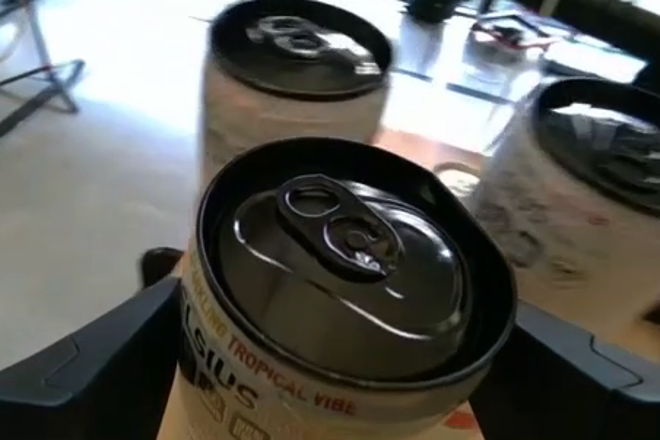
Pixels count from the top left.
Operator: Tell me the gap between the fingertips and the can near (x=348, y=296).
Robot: The can near (x=348, y=296) is located 36mm from the end effector's fingertips.
